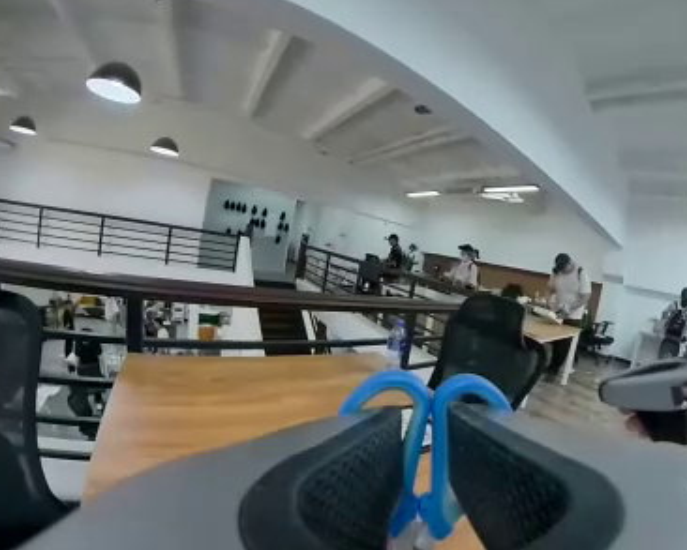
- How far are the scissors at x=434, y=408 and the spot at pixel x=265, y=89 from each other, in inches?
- About 216.2 inches
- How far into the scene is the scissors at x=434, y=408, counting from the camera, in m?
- About 0.098 meters
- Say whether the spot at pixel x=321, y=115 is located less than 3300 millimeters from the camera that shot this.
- No
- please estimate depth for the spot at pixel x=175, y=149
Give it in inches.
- About 170.0 inches
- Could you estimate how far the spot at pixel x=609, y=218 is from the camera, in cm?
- About 287.0 centimeters
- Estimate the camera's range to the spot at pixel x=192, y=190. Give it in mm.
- About 5428 millimeters
